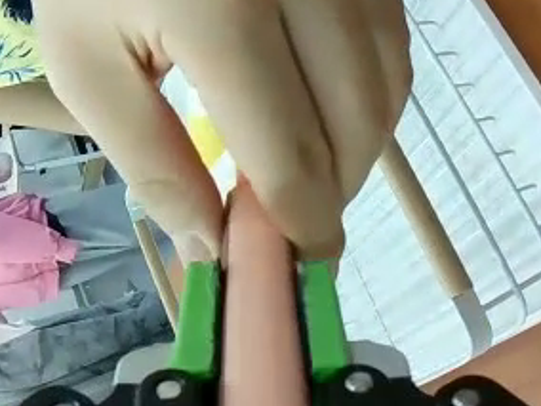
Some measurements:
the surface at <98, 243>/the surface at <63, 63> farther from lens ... The surface at <98, 243>
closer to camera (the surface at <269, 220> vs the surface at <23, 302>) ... The surface at <269, 220>
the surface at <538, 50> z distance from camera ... 41.1 cm
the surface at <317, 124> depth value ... 17.2 cm
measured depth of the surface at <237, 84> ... 16.2 cm
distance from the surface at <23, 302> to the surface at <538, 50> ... 199.0 cm
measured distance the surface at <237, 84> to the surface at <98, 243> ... 207.9 cm
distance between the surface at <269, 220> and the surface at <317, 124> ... 2.7 cm
